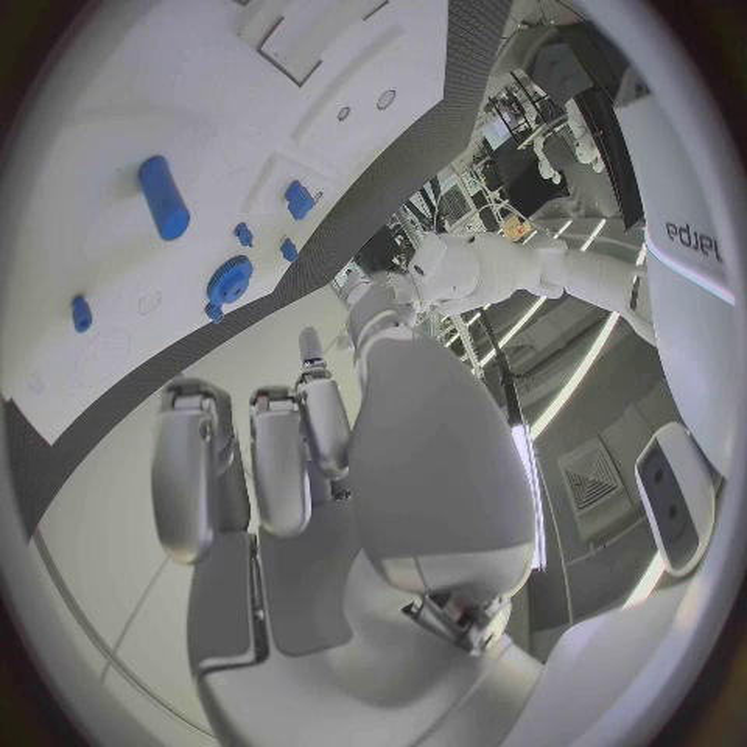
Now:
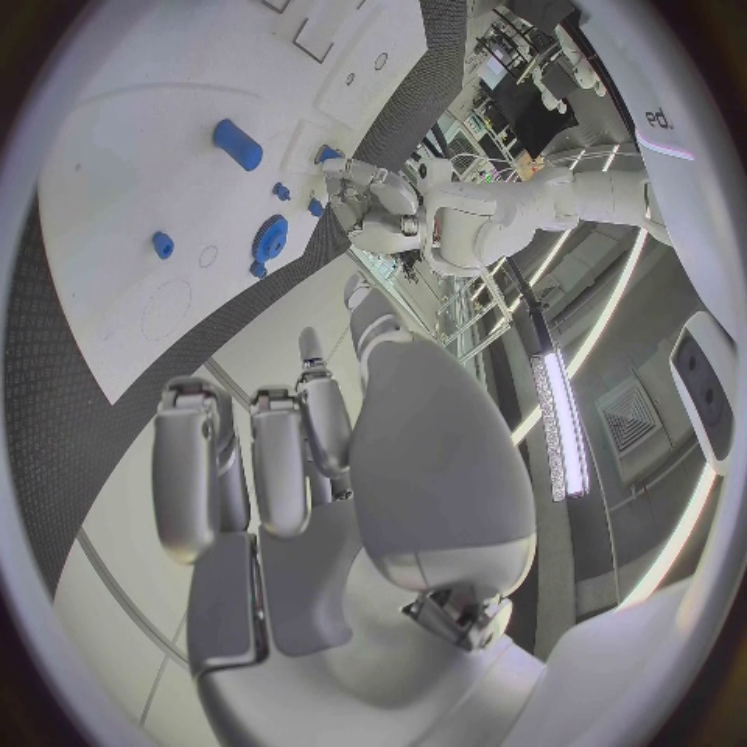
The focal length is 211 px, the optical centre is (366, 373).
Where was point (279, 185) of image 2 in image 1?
[241, 227]
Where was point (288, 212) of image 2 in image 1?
[253, 254]
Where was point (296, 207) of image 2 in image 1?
[263, 250]
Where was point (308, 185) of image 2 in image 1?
[280, 229]
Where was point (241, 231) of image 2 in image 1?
[192, 275]
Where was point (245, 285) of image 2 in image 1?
[196, 326]
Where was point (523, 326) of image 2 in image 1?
[493, 381]
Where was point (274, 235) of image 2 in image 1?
[234, 279]
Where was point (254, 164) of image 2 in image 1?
[176, 231]
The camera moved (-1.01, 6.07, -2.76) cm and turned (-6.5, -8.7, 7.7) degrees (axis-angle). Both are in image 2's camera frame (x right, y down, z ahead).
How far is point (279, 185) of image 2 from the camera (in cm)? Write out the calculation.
In image 1: (241, 227)
Lens distortion: too large to triangulate
Depth by eye ≈ 20.0 cm
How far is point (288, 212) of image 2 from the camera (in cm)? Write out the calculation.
In image 1: (253, 254)
Lens distortion: too large to triangulate
Depth by eye ≈ 26.5 cm
